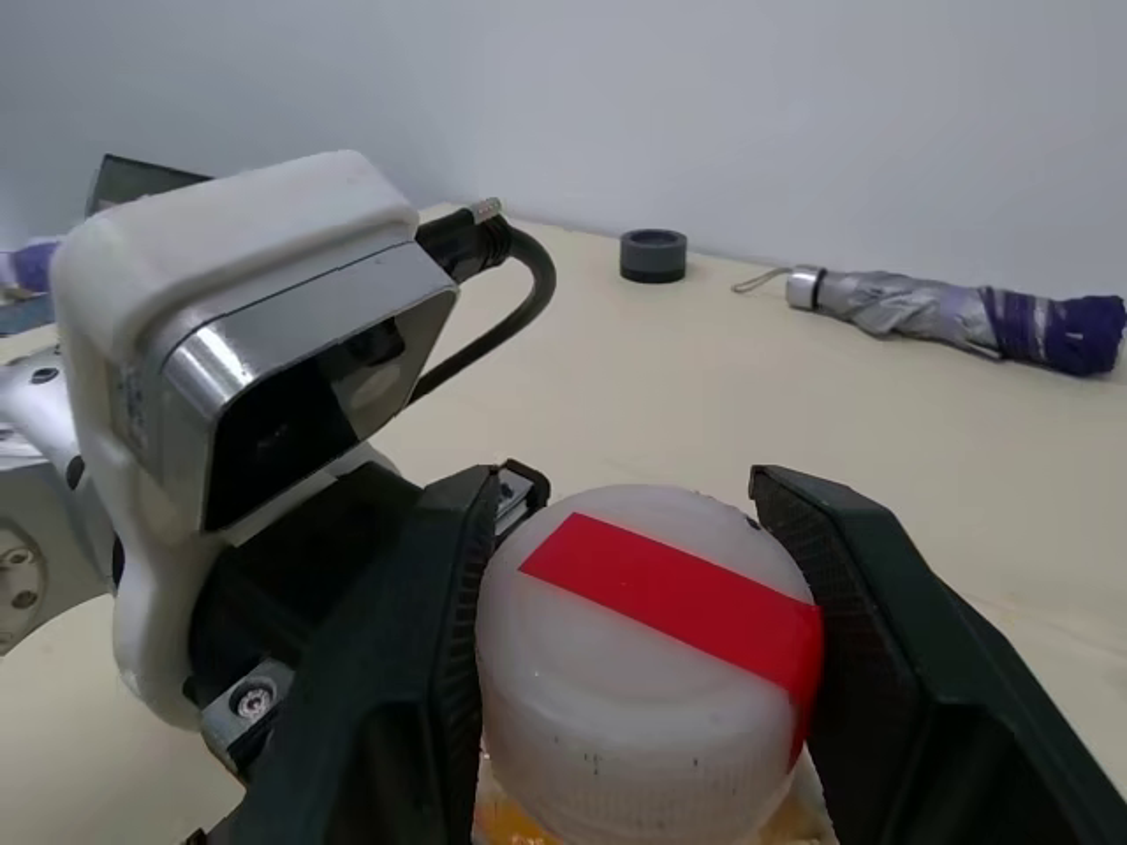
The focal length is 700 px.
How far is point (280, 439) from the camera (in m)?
0.102
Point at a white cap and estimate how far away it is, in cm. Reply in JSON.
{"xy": [627, 738], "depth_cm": 6.8}
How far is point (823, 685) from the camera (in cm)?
7.6
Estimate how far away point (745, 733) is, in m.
0.069
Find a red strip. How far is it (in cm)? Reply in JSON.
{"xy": [765, 632], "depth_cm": 7.4}
